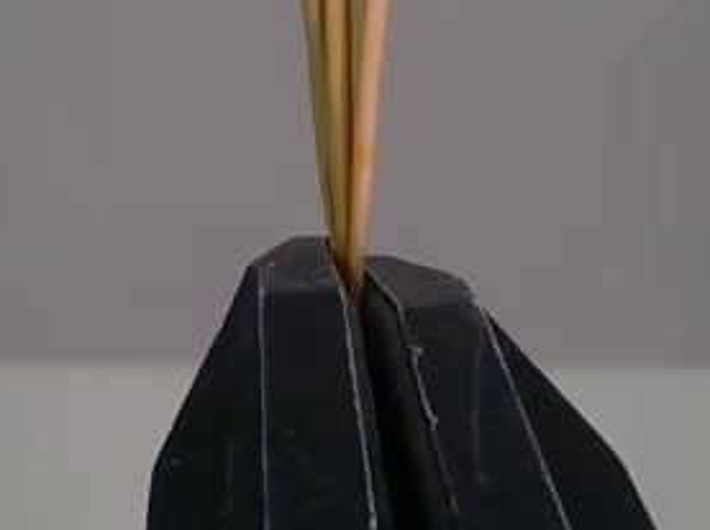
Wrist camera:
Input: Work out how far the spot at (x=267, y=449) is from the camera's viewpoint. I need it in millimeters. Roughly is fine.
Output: 66 mm
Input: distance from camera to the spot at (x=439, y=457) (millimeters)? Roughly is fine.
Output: 67 mm
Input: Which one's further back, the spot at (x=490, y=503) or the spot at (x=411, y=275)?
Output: the spot at (x=411, y=275)
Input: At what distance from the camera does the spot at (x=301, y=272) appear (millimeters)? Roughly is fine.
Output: 84 mm
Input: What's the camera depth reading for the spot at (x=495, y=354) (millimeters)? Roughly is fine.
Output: 77 mm
